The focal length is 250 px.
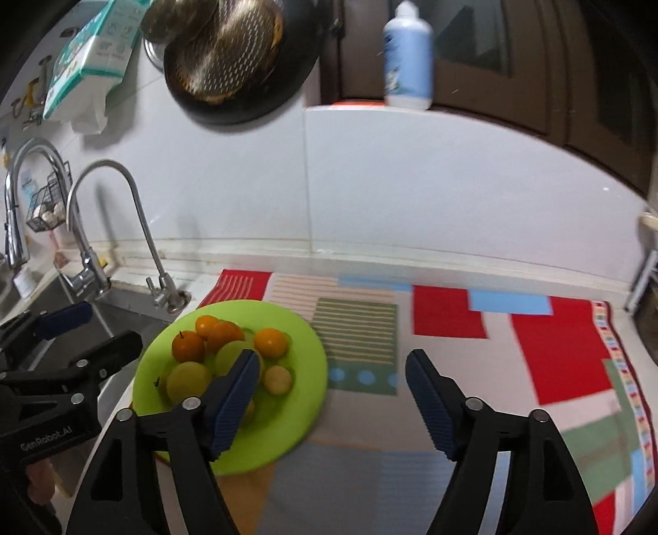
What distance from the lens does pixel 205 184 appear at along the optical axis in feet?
1.084

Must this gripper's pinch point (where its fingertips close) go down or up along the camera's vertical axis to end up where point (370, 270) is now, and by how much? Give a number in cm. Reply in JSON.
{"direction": "up", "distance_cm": 5.4}

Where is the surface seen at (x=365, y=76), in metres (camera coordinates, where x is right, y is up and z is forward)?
(0.045, 0.287, 0.264)

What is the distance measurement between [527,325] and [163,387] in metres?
0.456

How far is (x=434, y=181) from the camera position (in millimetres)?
279

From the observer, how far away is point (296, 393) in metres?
0.217

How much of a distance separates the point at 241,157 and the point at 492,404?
0.426m

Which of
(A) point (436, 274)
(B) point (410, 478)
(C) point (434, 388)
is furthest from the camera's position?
(A) point (436, 274)

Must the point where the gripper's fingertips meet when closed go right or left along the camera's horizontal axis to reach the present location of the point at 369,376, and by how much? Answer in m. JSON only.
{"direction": "right", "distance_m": 0.036}

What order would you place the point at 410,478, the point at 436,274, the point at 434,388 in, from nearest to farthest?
the point at 434,388
the point at 410,478
the point at 436,274

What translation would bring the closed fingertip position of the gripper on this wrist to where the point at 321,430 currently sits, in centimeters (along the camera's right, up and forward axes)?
(-1.1, -9.5, 6.9)

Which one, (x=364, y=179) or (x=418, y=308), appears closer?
(x=364, y=179)

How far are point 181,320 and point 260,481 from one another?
22.0 cm

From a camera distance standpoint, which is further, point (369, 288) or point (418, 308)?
point (369, 288)

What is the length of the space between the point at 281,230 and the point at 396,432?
0.299 metres

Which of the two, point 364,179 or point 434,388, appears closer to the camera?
point 434,388

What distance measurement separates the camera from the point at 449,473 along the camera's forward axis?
0.503ft

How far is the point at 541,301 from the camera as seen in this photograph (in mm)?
300

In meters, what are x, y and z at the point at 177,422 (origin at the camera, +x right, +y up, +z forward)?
(-0.050, -0.045, 0.061)

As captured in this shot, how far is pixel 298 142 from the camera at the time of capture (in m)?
0.279

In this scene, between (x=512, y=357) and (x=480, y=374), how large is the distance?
0.193 feet

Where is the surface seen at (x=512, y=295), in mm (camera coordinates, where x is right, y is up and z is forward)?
(275, -19, 316)

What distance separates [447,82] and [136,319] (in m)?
0.615

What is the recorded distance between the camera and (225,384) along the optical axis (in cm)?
8.5

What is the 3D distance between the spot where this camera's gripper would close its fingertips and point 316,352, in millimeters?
126

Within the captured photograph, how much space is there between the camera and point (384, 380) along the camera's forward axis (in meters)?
0.241

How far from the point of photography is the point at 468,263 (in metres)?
0.331
